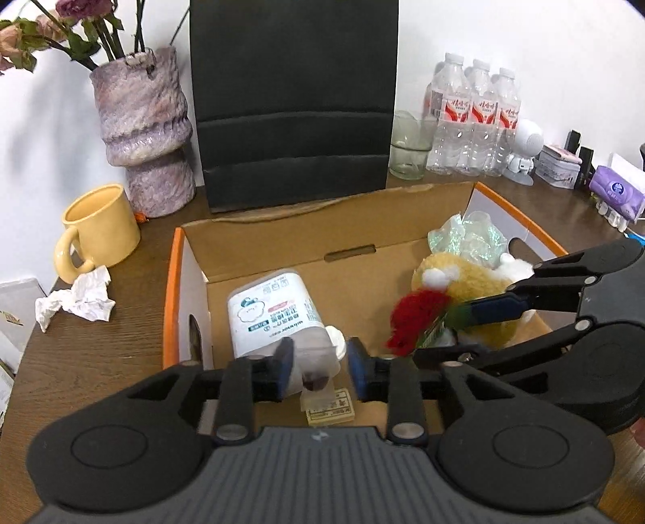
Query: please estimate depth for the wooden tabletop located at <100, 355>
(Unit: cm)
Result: 22.3
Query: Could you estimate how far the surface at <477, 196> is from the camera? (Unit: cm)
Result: 32.0
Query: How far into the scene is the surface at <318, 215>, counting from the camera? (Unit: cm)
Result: 28.3
